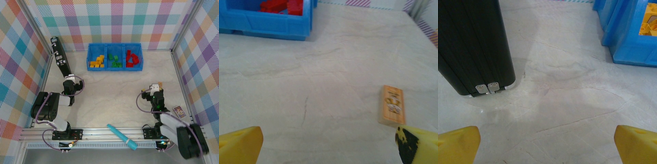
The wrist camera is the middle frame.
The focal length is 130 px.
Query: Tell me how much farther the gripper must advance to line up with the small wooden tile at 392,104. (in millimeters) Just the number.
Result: 85
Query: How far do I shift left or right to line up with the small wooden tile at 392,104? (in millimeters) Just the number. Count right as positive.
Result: +90
